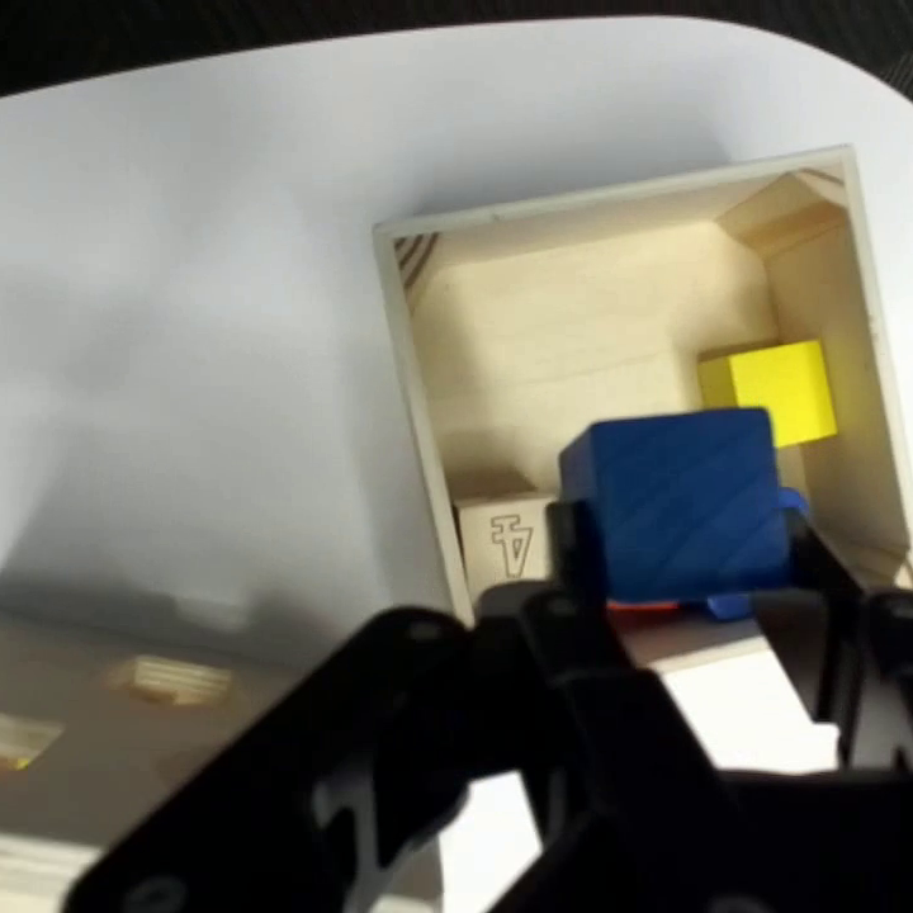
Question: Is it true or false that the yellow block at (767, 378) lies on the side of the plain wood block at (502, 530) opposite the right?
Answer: false

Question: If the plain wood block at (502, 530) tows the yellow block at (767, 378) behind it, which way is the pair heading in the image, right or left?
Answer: left

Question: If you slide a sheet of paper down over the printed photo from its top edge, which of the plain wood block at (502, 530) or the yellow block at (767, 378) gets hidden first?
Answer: the yellow block

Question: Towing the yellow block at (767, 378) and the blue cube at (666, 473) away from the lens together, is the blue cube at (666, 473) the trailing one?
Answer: yes

